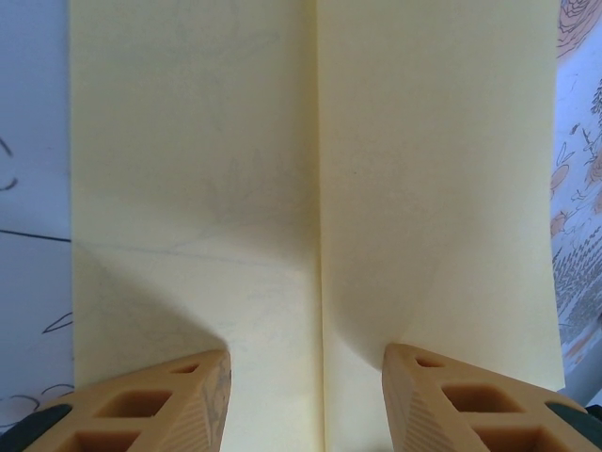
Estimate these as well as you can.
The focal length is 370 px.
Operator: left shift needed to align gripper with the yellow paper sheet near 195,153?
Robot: yep
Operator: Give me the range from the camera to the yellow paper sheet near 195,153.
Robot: around 2.4 inches
